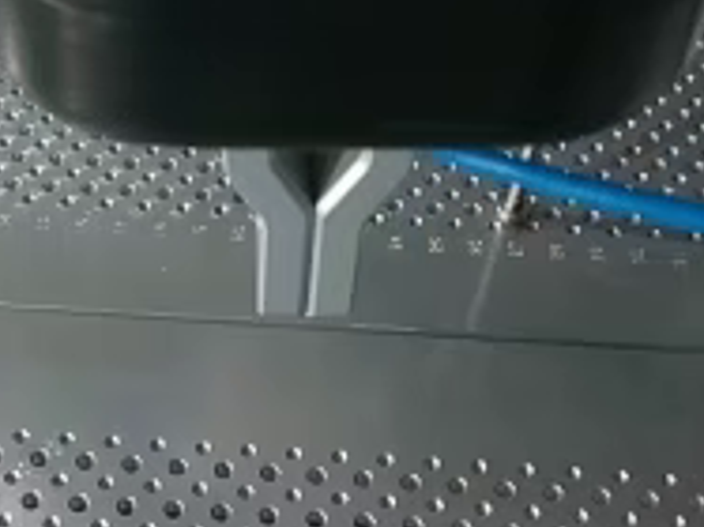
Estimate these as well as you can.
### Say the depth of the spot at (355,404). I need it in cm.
52

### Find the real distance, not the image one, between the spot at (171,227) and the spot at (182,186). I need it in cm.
3

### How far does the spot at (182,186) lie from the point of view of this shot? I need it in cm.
59

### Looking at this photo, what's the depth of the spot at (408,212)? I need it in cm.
60

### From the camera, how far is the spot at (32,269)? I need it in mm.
546

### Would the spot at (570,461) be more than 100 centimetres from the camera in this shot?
No.

